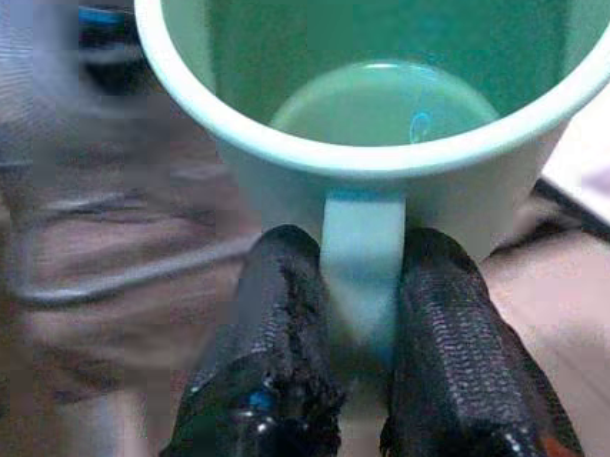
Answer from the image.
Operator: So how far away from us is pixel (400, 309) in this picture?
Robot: About 0.074 m.
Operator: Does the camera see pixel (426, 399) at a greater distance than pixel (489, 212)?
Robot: No.
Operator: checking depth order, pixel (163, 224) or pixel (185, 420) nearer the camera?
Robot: Pixel (185, 420).
